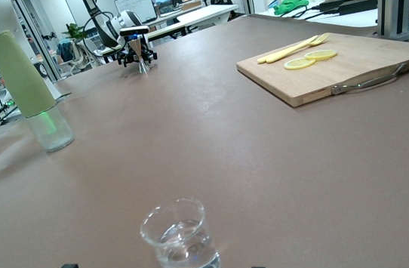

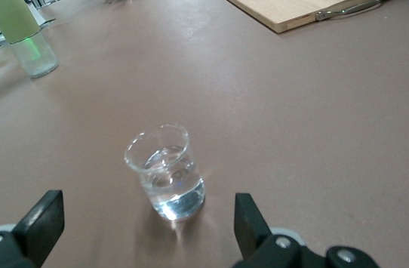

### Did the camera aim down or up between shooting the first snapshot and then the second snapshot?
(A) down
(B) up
A

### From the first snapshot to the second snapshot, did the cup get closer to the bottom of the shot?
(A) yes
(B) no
B

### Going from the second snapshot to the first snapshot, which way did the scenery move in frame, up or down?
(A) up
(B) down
B

